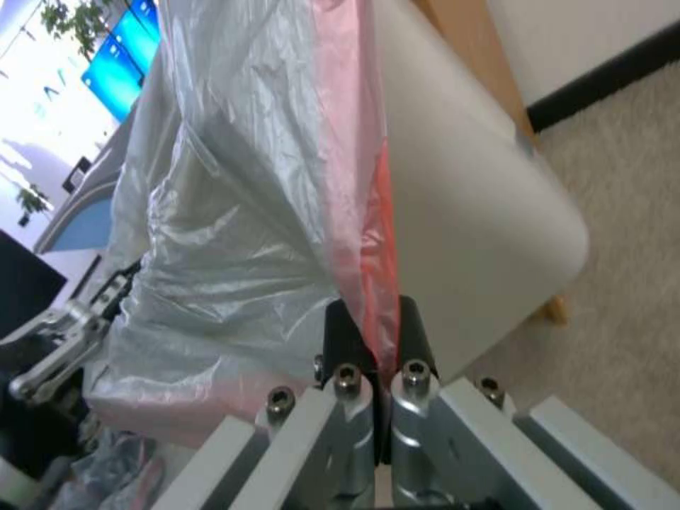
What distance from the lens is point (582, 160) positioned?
0.614 metres

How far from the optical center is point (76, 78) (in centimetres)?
512.6

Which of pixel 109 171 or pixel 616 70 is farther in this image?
pixel 109 171

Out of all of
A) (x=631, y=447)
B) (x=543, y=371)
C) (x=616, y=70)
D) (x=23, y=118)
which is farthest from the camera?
(x=23, y=118)

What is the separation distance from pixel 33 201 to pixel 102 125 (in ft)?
4.094

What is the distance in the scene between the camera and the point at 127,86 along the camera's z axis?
549.1 centimetres

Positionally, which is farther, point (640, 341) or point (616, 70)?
point (616, 70)

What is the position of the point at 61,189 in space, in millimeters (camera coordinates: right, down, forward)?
(-4126, -737, 5067)

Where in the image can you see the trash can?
(467, 233)

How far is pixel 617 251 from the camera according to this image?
0.508 meters

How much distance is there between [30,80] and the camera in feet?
15.842

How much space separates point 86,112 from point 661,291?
21.790ft

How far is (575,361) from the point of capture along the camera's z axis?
477 mm

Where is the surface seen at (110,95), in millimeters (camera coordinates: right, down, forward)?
(-3617, -1895, 5391)

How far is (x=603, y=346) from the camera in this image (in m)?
0.464

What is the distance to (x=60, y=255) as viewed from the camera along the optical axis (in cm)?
512.0

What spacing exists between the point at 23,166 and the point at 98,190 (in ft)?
3.341

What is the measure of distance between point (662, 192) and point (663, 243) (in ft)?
0.235
